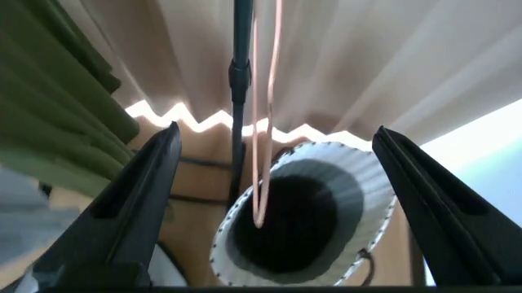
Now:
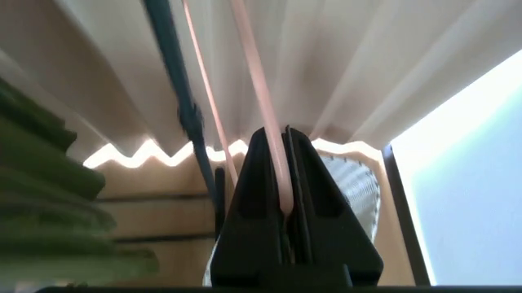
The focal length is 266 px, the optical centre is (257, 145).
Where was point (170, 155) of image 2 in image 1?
[198, 121]
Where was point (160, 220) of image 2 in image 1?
[179, 180]
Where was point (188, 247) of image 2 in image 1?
[200, 210]
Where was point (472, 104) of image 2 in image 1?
[510, 123]
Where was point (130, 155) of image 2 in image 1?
[161, 115]
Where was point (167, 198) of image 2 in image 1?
[188, 162]
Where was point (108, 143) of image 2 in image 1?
[143, 99]
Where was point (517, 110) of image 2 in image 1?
out of view
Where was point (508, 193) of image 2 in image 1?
out of view
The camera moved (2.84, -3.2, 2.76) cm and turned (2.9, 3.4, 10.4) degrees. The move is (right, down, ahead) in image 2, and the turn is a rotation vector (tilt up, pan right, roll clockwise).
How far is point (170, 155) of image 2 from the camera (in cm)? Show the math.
Same point in image 1: (198, 121)
Lens distortion: small
With the camera's turn undone = (198, 121) rotated by (-2.9, -3.4, -10.4) degrees = (179, 147)
Disparity in x = 179 - 170 = 9 px, too small to triangulate
Depth: about 108.9 cm
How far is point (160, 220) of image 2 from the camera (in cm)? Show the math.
Same point in image 1: (179, 180)
Lens distortion: small
With the camera's turn undone = (179, 180) rotated by (-2.9, -3.4, -10.4) degrees = (170, 210)
Disparity in x = 170 - 160 = 10 px
Pixels from centre = 170 - 257 = -87 px
Depth = (focal length * move right - pixels from centre * move ahead) / disparity = (266 * 2.84 - (-87) * 2.76) / 10 = (755.44 - (-240.12)) / 10 = 995.56 / 10 = 99.6 cm
